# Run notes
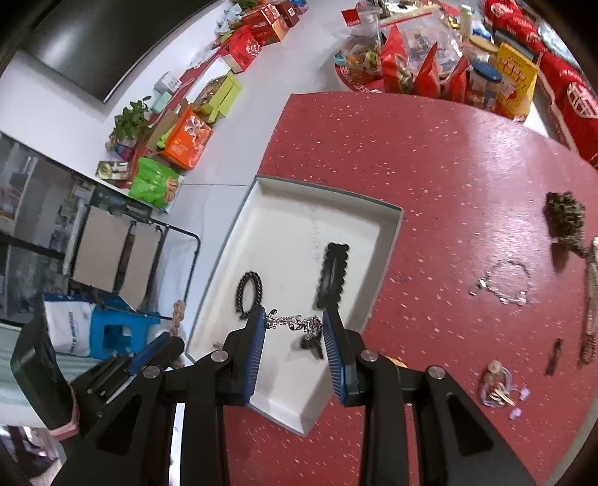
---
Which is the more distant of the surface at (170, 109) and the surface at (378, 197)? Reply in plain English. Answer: The surface at (170, 109) is deeper.
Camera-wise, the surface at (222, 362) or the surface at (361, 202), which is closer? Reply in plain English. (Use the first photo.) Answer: the surface at (222, 362)
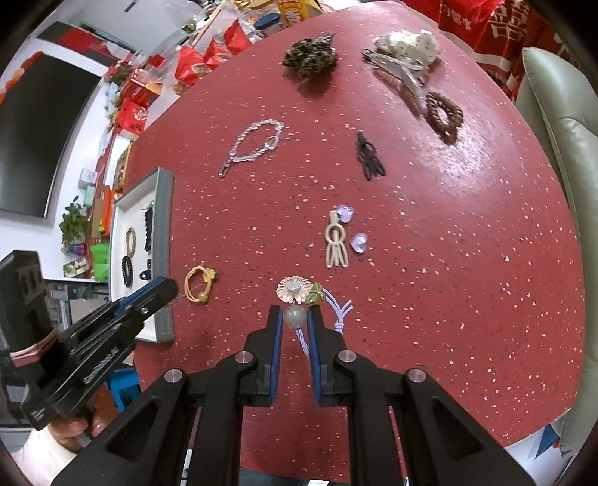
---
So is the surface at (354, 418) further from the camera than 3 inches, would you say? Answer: No
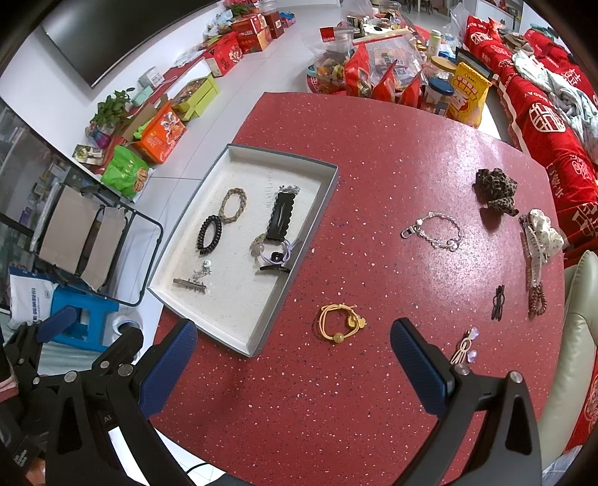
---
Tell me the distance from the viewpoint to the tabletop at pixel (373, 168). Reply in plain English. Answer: The depth is 13.6 inches.
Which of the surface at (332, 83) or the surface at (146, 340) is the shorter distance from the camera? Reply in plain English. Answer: The surface at (332, 83), I think.
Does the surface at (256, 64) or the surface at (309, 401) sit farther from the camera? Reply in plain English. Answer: The surface at (256, 64), by depth.
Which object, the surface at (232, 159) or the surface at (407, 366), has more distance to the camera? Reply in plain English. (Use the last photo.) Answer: the surface at (232, 159)
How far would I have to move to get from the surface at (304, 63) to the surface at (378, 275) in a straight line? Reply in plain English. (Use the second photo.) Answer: Looks like 10.7 inches.
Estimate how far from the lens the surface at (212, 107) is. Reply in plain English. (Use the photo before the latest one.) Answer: Somewhere near 13.5 inches.
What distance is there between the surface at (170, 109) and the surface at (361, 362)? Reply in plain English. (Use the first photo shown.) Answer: Around 67.1 inches.
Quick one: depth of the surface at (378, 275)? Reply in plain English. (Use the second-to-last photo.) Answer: 8.0 inches, roughly.
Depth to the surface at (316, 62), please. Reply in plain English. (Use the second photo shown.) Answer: 8.2 inches or so.
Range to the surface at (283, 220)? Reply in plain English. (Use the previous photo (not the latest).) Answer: Around 9.9 inches.
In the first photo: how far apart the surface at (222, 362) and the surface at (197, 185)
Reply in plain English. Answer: approx 55.1 inches
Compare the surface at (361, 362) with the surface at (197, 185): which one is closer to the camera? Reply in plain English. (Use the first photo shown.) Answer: Going with the surface at (361, 362).
